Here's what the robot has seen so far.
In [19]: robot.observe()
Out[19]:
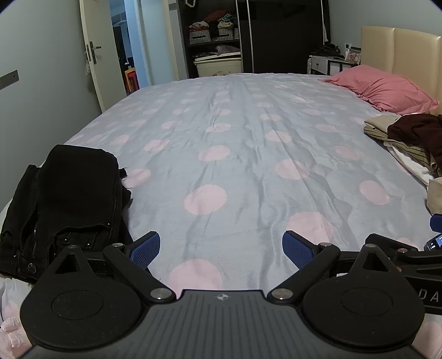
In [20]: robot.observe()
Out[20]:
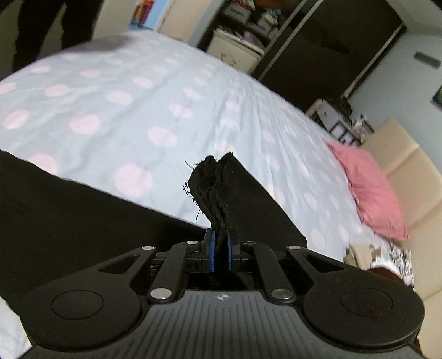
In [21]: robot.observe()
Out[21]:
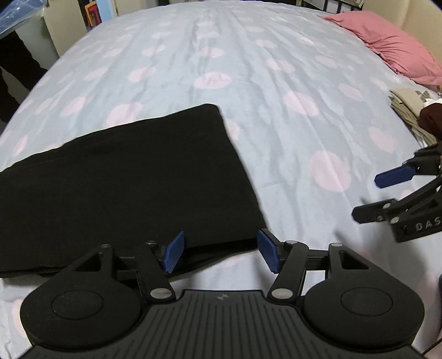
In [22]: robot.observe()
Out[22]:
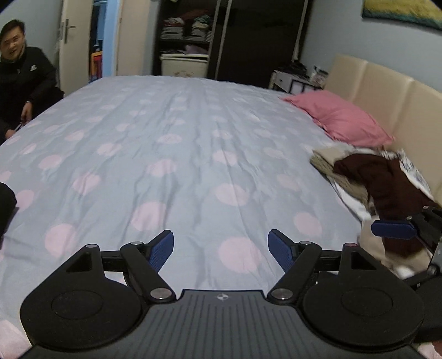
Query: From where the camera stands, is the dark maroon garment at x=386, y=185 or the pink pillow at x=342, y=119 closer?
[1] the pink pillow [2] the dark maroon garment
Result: 2
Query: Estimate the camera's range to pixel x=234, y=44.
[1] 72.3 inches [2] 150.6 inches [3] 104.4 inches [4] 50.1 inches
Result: 1
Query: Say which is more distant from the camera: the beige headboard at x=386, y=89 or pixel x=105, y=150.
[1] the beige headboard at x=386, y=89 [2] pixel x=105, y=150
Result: 1
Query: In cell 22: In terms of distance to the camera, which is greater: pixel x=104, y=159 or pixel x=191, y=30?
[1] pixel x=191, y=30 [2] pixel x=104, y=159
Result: 1
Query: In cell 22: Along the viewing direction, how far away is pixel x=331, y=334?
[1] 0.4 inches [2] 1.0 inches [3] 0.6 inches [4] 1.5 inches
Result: 4
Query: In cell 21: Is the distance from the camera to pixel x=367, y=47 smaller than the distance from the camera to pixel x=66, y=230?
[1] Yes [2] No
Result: 2
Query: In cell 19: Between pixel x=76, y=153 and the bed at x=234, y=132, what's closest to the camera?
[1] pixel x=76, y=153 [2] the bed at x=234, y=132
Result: 1
